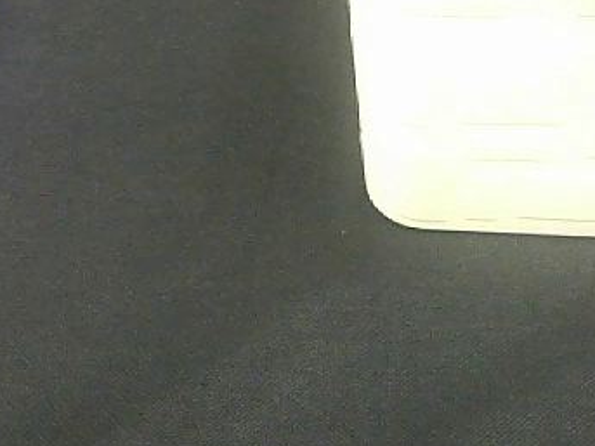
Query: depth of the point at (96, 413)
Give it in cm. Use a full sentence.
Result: Seen from the camera, the point at (96, 413) lies at a depth of 38.4 centimetres.
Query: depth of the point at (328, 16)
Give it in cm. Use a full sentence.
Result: Seen from the camera, the point at (328, 16) lies at a depth of 56.5 centimetres.
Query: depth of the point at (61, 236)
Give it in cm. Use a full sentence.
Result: Seen from the camera, the point at (61, 236) lies at a depth of 45.1 centimetres.
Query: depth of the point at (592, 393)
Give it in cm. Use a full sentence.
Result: Seen from the camera, the point at (592, 393) lies at a depth of 38.5 centimetres.
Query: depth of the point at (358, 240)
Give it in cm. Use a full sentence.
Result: Seen from the camera, the point at (358, 240) lies at a depth of 44.4 centimetres.
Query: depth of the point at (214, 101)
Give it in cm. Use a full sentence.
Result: Seen from the camera, the point at (214, 101) lies at a depth of 51.6 centimetres.
